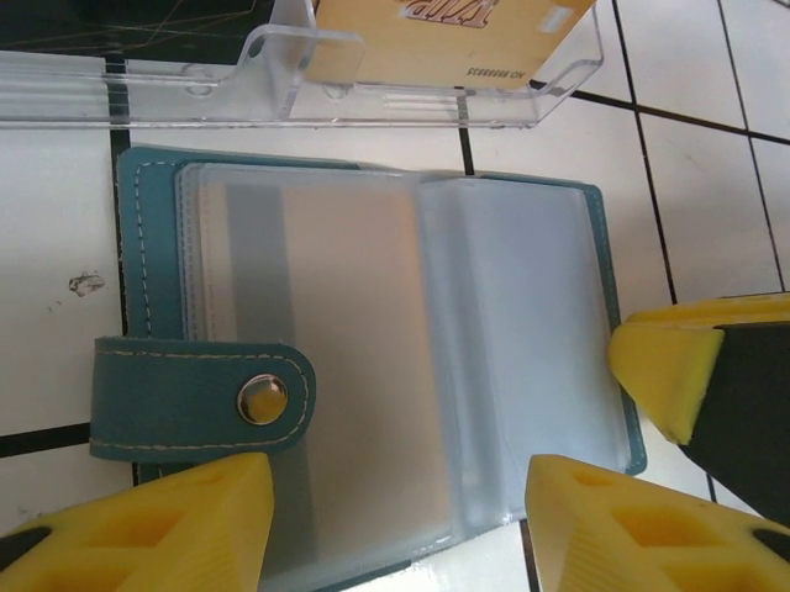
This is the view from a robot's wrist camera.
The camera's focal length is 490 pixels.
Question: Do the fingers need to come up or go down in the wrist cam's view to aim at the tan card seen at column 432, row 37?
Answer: Up.

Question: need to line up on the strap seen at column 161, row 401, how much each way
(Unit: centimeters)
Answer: Left 4.3cm / up 1.7cm.

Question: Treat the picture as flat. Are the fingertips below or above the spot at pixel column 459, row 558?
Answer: Above.

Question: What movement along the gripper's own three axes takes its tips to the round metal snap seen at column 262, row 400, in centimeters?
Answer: Left 2.6cm / up 1.3cm / forward 0.6cm.

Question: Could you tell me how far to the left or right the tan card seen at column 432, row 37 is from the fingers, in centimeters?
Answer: Right 0.9cm.

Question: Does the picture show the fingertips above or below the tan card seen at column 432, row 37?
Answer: Below.

